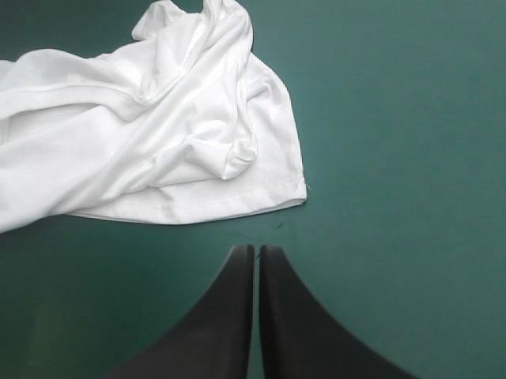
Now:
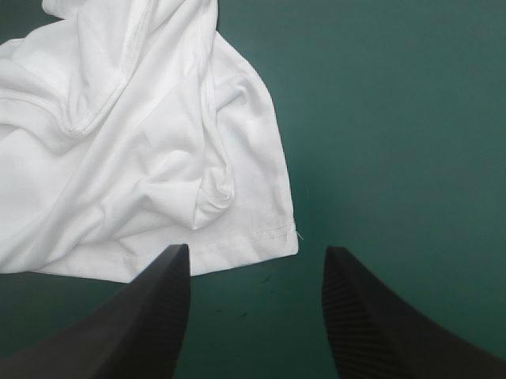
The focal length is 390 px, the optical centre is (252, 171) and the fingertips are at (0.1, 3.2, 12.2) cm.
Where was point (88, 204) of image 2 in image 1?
[142, 155]
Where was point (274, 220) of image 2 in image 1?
[287, 176]
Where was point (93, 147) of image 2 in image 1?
[154, 115]
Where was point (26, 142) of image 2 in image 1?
[103, 114]
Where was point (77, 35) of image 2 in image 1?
[154, 46]
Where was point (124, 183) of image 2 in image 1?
[172, 143]
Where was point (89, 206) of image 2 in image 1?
[142, 159]
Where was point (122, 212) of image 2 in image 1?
[168, 161]
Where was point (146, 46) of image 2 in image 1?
[201, 55]
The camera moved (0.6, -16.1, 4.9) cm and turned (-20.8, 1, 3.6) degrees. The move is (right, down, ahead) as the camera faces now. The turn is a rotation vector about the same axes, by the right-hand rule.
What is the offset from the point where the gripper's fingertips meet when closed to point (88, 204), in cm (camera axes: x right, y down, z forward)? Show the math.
In image 1: (142, 155)
Lens distortion: small
Corrected for the turn = (142, 155) rotated by (20.8, -1, -3.6) degrees = (119, 12)
Parallax in y = 12 - 204 = -192 px
Pixels from centre = 12 - 171 = -159 px
Depth = (focal length · move down - pixels from centre · move ahead) / parallax = (390 · (-16.1) - (-159) · 4.9) / (-192) = (-6279 - (-779.1)) / (-192) = -5499.9 / (-192) = 28.6 cm
Right of the camera = (x - centre x) · depth / focal length = (88 - 252) · 28.6 / 390 = -12.0 cm
Down from the camera = (y - centre y) · depth / focal length = (204 - 171) · 28.6 / 390 = 2.4 cm
Offset = (right, down, depth) - fingertips = (-12.0, 2.4, 28.6) - (0.1, 3.2, 12.2) = (-12.1, -0.8, 16.4) cm
If I closed now, would that point be between the fingertips? no
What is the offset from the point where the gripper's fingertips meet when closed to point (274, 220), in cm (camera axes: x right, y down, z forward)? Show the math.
In image 1: (287, 176)
Lens distortion: small
Corrected for the turn = (287, 176) rotated by (20.8, -1, -3.6) degrees = (278, 27)
Parallax in y = 27 - 220 = -193 px
Pixels from centre = 27 - 171 = -144 px
Depth = (focal length · move down - pixels from centre · move ahead) / parallax = (390 · (-16.1) - (-144) · 4.9) / (-193) = (-6279 - (-705.6)) / (-193) = -5573.4 / (-193) = 28.9 cm
Right of the camera = (x - centre x) · depth / focal length = (274 - 252) · 28.9 / 390 = 1.6 cm
Down from the camera = (y - centre y) · depth / focal length = (220 - 171) · 28.9 / 390 = 3.6 cm
Offset = (right, down, depth) - fingertips = (1.6, 3.6, 28.9) - (0.1, 3.2, 12.2) = (1.5, 0.4, 16.7) cm
If I closed now, would that point be between the fingertips? no
